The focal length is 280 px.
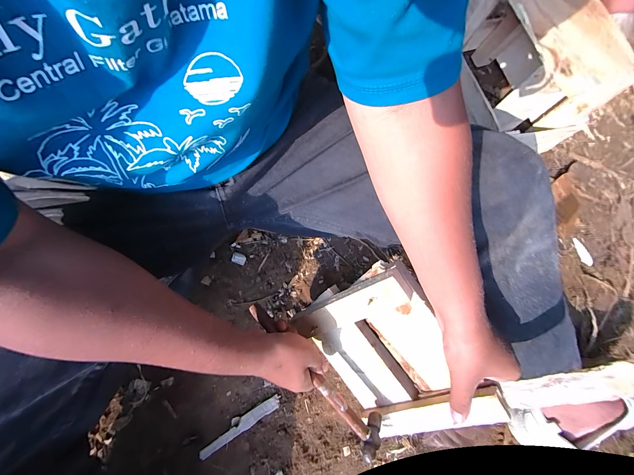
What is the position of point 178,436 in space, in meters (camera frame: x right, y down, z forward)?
(-0.200, 0.288, 0.406)

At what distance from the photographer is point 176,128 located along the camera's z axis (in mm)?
205

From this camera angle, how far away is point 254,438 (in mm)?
416

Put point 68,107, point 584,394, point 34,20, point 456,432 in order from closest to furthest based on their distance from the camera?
point 34,20
point 68,107
point 584,394
point 456,432

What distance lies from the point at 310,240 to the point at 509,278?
12.23 inches

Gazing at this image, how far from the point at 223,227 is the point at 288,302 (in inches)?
7.53

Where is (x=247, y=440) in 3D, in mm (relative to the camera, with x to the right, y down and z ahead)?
(-102, 299, 414)

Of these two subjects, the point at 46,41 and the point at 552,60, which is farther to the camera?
the point at 552,60

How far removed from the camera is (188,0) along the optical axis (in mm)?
161

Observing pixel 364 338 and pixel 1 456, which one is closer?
pixel 1 456

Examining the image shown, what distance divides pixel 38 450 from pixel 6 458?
19mm

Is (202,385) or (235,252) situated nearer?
(202,385)

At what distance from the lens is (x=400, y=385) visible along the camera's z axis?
40.1 cm

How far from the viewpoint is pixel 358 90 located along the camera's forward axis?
0.217 m

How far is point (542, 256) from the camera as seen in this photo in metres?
0.361

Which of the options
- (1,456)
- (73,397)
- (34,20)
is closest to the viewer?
(34,20)

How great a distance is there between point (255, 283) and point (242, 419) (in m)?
0.201

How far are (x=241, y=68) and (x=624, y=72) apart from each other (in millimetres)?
610

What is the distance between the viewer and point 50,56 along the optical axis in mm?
146

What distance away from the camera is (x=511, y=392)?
0.328 meters

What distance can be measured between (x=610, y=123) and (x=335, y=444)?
1.072 metres

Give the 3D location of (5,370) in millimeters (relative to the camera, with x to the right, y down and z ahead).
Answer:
(-257, 110, 233)

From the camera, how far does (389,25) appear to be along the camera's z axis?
0.546 feet
